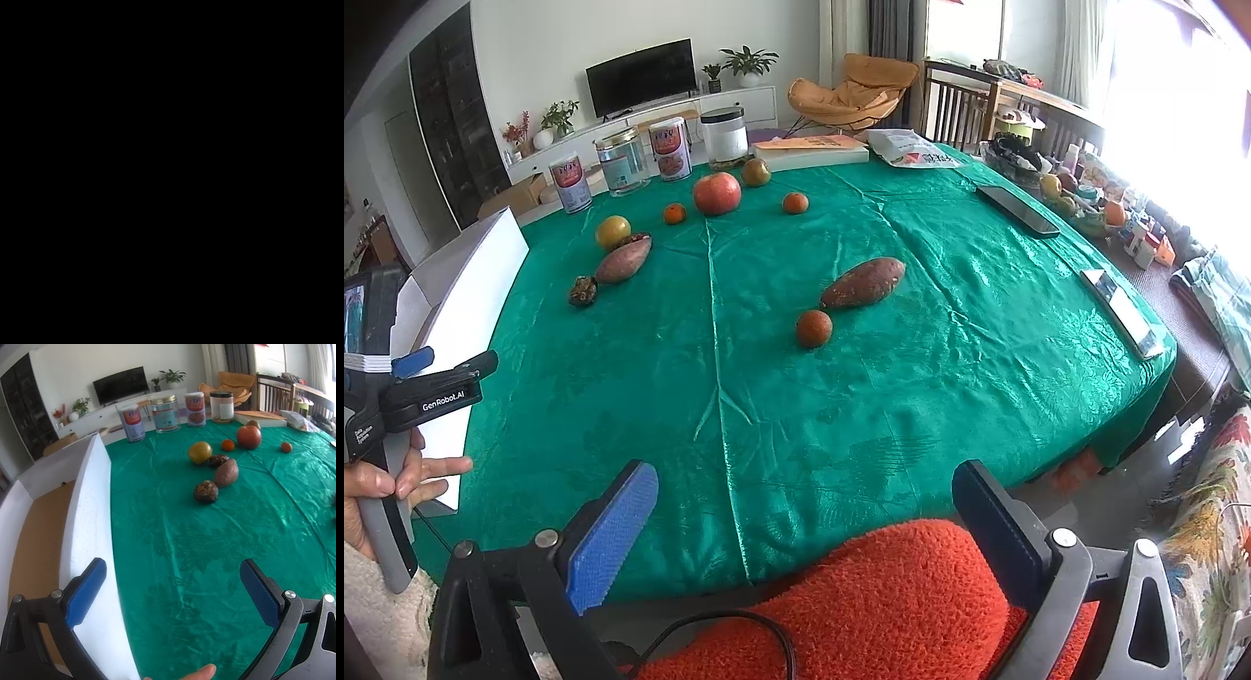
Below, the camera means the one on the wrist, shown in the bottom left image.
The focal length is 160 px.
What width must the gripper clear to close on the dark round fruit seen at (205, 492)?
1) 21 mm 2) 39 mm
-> 2) 39 mm
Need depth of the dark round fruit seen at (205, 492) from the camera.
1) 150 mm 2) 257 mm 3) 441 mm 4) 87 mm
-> 2) 257 mm
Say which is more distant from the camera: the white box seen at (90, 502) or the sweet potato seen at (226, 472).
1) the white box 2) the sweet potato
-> 2) the sweet potato
